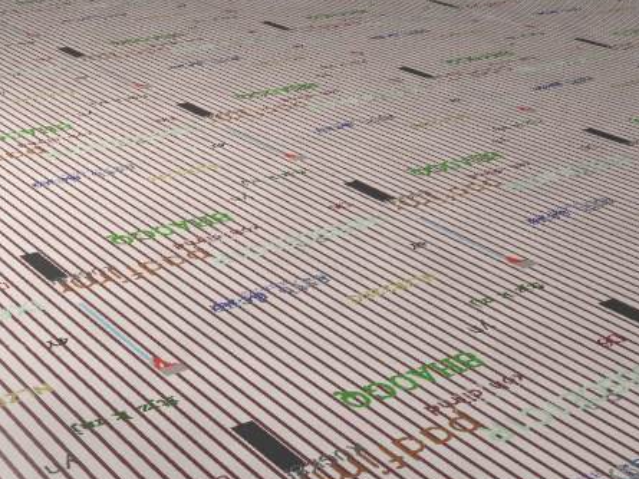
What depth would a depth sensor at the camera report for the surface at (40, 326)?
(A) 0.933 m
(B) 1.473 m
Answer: (A) 0.933 m
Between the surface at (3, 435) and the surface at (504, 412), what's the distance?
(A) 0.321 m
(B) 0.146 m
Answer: (A) 0.321 m
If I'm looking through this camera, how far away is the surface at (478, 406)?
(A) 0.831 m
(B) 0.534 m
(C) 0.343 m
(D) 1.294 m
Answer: (A) 0.831 m
